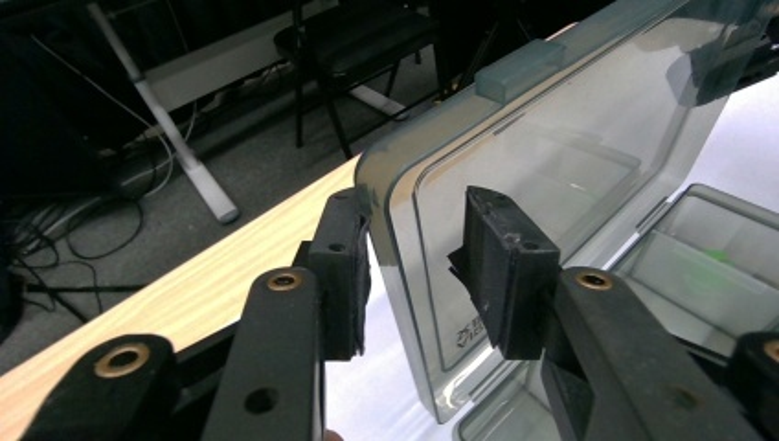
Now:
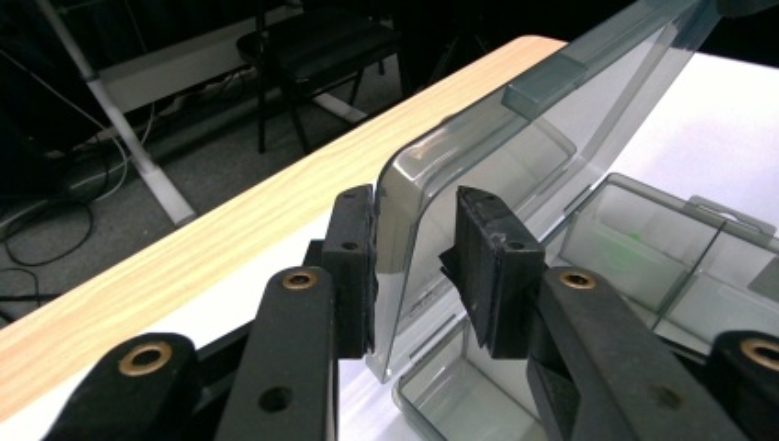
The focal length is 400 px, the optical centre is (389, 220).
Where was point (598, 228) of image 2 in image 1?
[676, 248]
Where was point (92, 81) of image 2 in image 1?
[139, 82]
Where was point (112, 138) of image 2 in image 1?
[158, 136]
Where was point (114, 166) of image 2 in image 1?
[161, 162]
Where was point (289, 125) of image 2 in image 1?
[326, 119]
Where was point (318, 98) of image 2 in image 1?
[355, 90]
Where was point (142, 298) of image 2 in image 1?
[191, 310]
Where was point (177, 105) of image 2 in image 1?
[217, 101]
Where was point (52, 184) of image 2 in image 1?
[105, 182]
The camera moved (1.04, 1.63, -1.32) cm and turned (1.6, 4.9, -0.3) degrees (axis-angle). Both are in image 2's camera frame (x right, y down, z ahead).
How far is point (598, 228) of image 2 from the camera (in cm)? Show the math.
Match in image 1: (676, 248)
Lens distortion: small
Corrected for the turn = (676, 248) rotated by (-1.6, -4.9, 0.3) degrees = (627, 259)
Parallax in y = 259 − 228 = 31 px
Pixels from centre = 259 − 220 = 39 px
Depth = (focal length × move down − pixels from centre × move ahead) ÷ parallax = (400 × 1.63 − 39 × (-1.32)) ÷ 31 = (652 − (-51.48)) ÷ 31 = 703.48 ÷ 31 = 22.7 cm
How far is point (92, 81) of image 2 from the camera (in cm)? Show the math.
Match in image 1: (139, 82)
Lens distortion: small
Corrected for the turn = (139, 82) rotated by (-1.6, -4.9, 0.3) degrees = (92, 85)
Parallax in y = 85 − 81 = 4 px, too small to triangulate
Depth by eye ≈ 117.0 cm
